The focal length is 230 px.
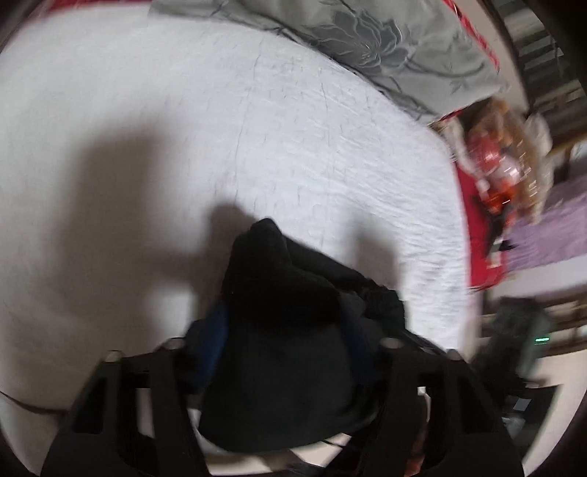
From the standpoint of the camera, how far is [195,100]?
0.16 metres

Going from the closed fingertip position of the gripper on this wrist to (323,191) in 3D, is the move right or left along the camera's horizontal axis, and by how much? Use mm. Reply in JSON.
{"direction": "right", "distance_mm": 37}

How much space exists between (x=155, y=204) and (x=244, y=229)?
6.7cm

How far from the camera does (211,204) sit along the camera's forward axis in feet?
0.51

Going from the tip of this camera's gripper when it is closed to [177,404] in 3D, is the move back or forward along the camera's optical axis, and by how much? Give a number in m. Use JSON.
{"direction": "back", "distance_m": 0.084}

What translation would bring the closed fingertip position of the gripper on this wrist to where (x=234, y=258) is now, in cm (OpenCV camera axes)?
(-3.2, -2.3, 1.6)

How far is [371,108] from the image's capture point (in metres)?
0.29

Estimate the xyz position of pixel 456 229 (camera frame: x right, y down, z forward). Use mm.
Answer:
(361, -23, 370)

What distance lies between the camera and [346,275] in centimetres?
18.9

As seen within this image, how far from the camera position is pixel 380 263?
23.3 centimetres

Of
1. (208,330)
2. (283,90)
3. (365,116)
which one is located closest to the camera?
(208,330)

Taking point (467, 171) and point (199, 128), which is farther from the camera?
point (467, 171)

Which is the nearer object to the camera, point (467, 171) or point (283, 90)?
point (283, 90)

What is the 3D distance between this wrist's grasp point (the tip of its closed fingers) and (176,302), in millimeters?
70

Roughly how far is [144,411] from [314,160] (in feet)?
0.86

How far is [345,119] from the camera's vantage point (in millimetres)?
248

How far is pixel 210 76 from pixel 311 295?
21.6 centimetres

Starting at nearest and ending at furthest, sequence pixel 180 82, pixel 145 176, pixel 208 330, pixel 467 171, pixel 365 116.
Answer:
pixel 208 330, pixel 145 176, pixel 180 82, pixel 365 116, pixel 467 171

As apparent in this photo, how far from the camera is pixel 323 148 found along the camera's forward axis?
0.22m

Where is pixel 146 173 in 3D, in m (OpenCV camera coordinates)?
(-0.097, -0.048, 0.134)

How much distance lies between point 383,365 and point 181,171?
166 mm

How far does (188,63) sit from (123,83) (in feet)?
0.23

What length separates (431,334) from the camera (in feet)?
0.91

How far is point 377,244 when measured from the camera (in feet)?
0.77

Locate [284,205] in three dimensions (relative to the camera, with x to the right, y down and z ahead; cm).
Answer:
(0.0, -2.9, 18.4)

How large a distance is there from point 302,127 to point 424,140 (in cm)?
34.2

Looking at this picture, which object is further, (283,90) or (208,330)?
(283,90)
